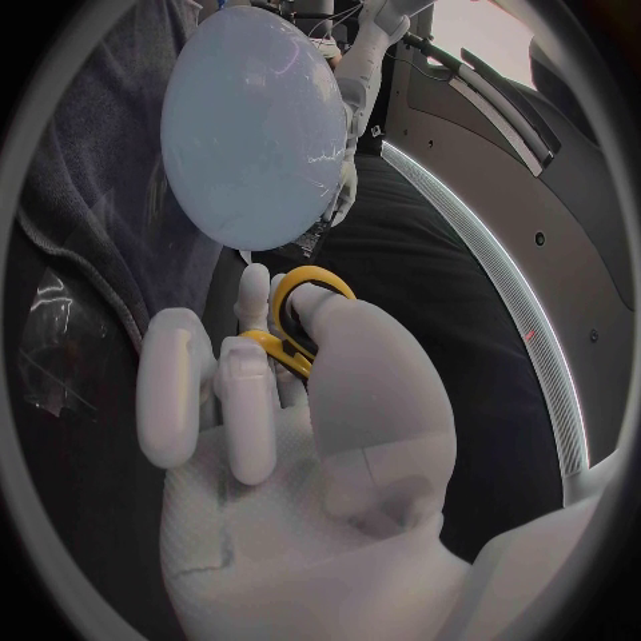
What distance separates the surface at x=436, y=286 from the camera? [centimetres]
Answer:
The camera is 93.0 centimeters from the surface at x=436, y=286.
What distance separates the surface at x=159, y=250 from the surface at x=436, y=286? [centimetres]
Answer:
roughly 118.7 centimeters
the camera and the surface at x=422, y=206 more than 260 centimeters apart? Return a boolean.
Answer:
False
